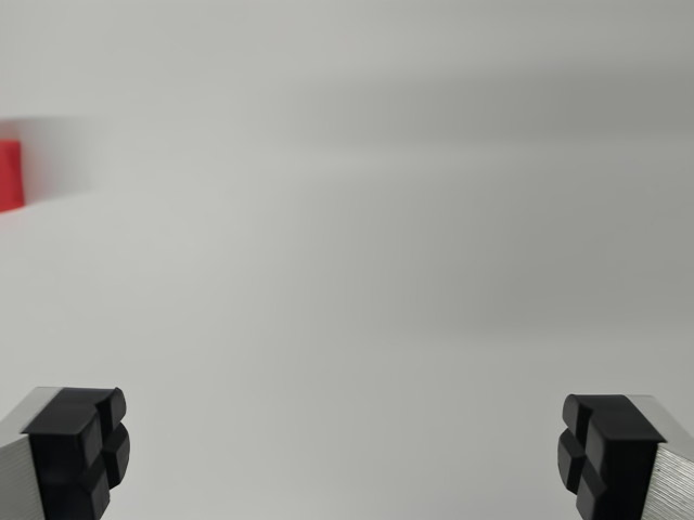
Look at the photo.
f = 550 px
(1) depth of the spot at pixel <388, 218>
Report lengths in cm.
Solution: 45.2 centimetres
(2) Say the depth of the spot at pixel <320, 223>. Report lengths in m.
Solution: 0.452 metres
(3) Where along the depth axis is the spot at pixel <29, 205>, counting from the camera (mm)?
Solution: 445 millimetres
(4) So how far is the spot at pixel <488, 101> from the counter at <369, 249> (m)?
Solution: 0.151 metres
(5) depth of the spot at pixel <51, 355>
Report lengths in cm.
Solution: 47.2 centimetres
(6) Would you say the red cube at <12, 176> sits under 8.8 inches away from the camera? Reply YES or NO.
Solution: NO
